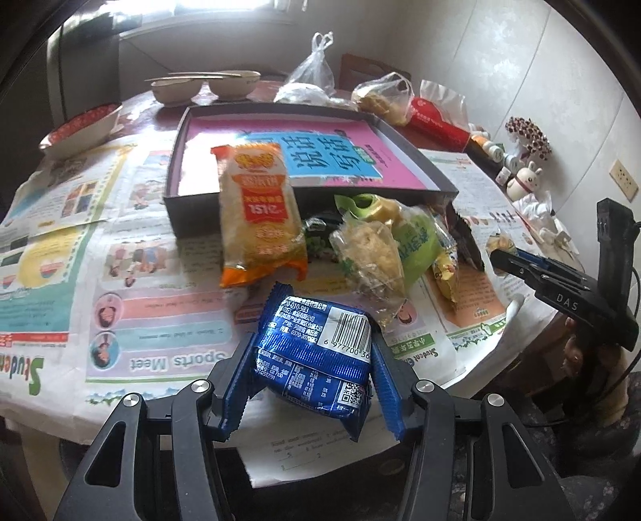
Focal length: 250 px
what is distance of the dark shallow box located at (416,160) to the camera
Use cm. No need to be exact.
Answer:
I'd say 30 centimeters.
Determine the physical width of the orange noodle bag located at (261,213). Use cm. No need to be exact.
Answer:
That'd be about 5 centimeters.
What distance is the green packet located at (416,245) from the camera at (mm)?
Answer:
Its depth is about 182 millimeters.
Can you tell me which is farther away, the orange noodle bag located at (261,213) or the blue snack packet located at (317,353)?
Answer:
The orange noodle bag is deeper.
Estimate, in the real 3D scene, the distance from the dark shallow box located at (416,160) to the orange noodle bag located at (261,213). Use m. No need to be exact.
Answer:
My estimate is 0.27 meters.
